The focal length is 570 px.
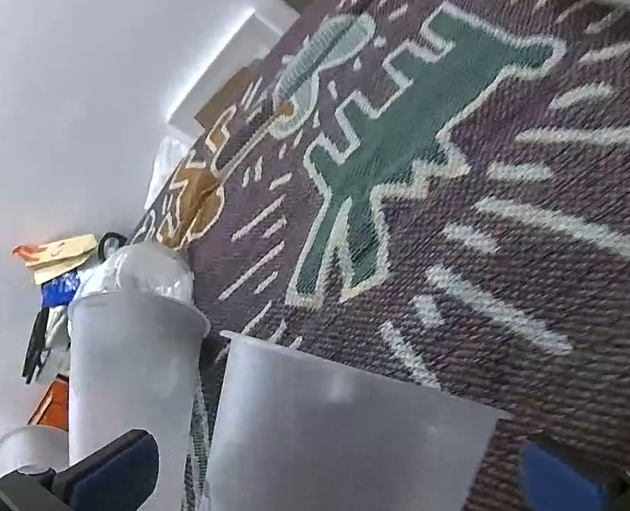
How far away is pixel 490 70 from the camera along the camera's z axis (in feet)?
0.811

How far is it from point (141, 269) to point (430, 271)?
20.8cm

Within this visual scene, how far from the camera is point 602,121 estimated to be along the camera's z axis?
7.25 inches

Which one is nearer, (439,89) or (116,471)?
(116,471)

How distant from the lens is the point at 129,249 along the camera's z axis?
36.9 centimetres

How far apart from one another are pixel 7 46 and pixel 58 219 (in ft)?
2.159

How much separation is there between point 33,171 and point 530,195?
1.911 metres

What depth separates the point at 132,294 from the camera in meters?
0.288

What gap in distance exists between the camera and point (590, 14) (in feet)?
0.693

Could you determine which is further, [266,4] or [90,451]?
[266,4]

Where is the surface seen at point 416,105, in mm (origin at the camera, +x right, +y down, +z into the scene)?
(51, -78, 283)

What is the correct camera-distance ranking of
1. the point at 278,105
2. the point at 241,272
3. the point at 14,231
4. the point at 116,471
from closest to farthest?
the point at 116,471, the point at 241,272, the point at 278,105, the point at 14,231

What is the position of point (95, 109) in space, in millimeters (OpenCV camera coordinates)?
(-703, -477, 1695)

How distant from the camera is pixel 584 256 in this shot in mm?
167

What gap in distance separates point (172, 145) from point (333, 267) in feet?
4.973

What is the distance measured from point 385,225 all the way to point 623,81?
12.2cm

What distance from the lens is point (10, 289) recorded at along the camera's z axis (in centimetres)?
201.6

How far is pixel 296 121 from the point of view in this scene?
39.6 cm

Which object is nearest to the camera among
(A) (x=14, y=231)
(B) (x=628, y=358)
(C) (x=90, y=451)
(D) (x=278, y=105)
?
(B) (x=628, y=358)

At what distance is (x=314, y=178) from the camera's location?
0.334m

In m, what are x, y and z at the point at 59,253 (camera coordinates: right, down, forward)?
(-0.900, -0.018, 1.868)

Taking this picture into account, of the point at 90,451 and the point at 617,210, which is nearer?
the point at 617,210

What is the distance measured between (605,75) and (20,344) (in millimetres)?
2457
